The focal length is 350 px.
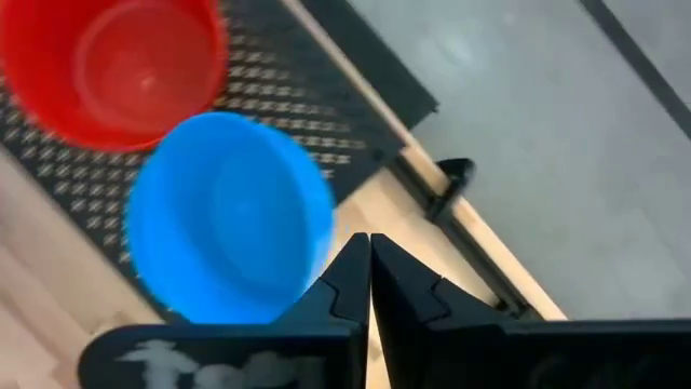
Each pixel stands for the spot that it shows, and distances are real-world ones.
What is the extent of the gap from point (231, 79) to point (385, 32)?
1.107 meters

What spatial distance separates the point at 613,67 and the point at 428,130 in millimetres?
770

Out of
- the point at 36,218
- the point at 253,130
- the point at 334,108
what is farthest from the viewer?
the point at 36,218

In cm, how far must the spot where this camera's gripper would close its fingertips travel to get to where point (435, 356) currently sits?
5.3

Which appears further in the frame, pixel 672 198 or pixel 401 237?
pixel 672 198

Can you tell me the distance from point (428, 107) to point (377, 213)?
45.0 cm

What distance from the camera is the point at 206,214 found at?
22.1cm

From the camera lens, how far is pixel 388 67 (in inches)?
29.36

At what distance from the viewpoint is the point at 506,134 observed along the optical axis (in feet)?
4.157

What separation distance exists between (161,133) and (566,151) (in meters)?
1.426

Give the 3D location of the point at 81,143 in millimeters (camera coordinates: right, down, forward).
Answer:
(-147, -28, 195)

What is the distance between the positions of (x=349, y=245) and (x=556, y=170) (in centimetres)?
142.9

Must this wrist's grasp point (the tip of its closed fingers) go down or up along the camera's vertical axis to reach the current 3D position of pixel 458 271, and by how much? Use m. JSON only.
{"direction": "down", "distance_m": 0.072}

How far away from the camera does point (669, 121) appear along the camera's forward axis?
52.61 inches

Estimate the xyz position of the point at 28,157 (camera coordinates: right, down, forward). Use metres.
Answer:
(-0.218, -0.025, 0.240)

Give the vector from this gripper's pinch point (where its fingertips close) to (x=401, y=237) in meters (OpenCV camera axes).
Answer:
(0.054, 0.031, 0.288)

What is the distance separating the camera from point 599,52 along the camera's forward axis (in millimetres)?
1306

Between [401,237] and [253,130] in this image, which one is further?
[401,237]

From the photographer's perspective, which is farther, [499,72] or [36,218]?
[499,72]

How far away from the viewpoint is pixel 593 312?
4.272ft

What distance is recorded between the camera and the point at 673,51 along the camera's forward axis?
133.3cm

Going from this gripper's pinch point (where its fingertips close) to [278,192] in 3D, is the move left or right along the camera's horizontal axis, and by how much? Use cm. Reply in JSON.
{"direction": "left", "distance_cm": 5.2}

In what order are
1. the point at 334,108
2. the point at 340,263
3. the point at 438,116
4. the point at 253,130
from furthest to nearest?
the point at 438,116 > the point at 334,108 > the point at 253,130 > the point at 340,263

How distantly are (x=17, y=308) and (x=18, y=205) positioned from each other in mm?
108

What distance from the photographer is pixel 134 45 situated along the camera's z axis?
0.773 feet

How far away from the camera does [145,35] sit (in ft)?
0.774

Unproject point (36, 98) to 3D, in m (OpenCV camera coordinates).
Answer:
(-0.175, -0.053, 0.198)
